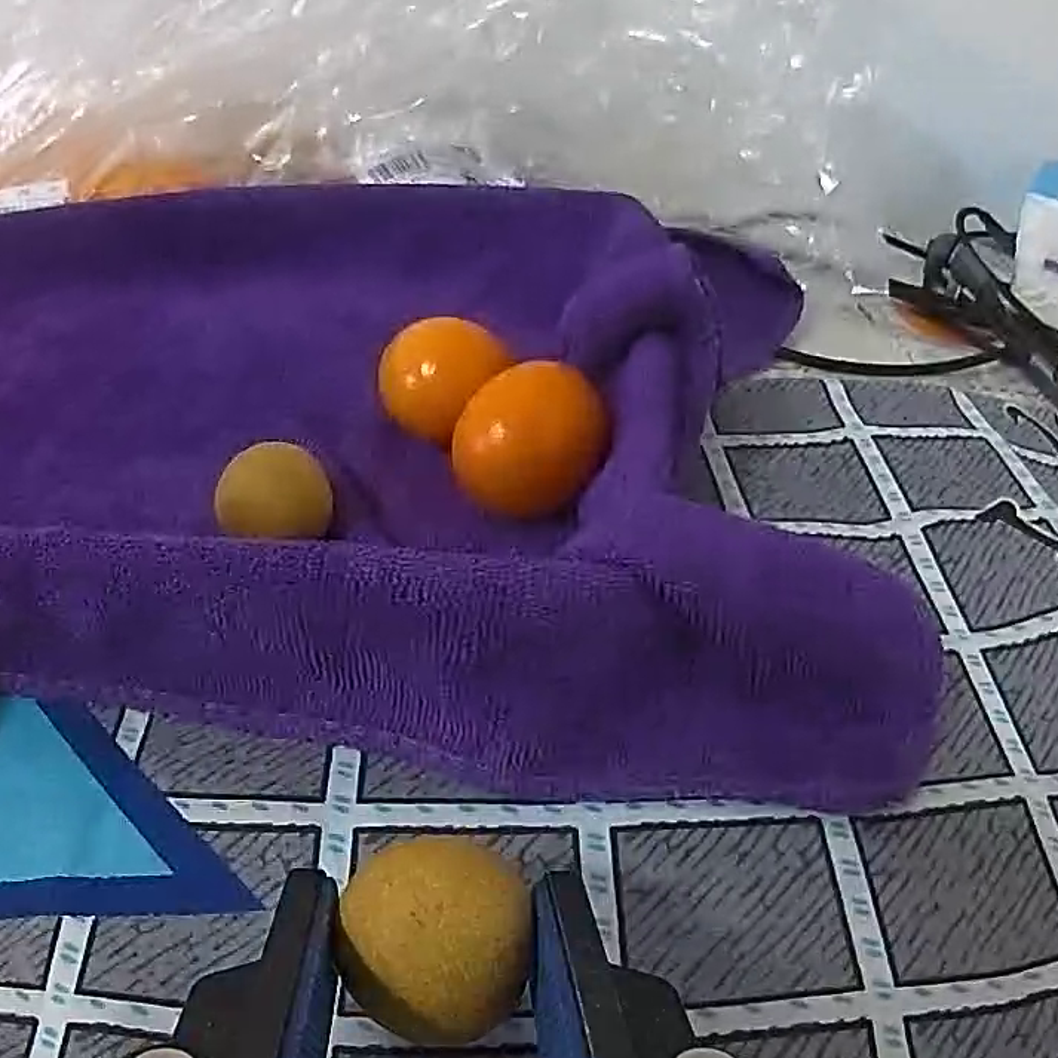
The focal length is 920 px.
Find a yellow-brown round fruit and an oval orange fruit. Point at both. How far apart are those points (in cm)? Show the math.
Yellow-brown round fruit: pixel (435, 917), depth ≈ 10.8 cm
Oval orange fruit: pixel (534, 435), depth ≈ 18.7 cm
Offset across the image ≈ 8.2 cm
Depth offset = 18.7 - 10.8 = 7.9 cm
Total distance = sqrt(offset across the image^2 + depth offset^2) = sqrt(8.2^2 + 7.9^2) = 11.4 cm
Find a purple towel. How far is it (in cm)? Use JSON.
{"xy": [64, 376], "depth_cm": 26.7}
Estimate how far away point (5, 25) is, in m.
0.318
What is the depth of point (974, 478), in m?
0.207
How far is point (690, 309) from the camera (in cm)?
18.8
